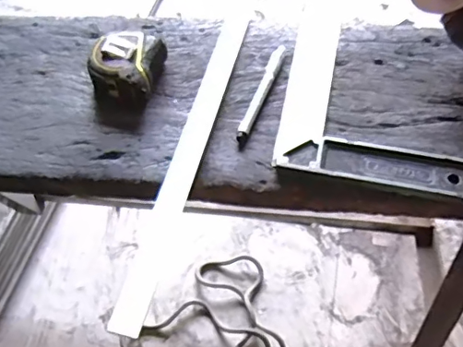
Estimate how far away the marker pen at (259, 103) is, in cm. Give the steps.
Edges: (283, 45), (238, 146)
Actual size across the view ≈ 12.0 cm
Size in the image = √((283 − 238)² + (146 − 45)²) = 111 px
Focal length ≈ 530 px
Depth = focal length × actual size / size in the image = 530 × 12.0 / 111 = 57.3 cm
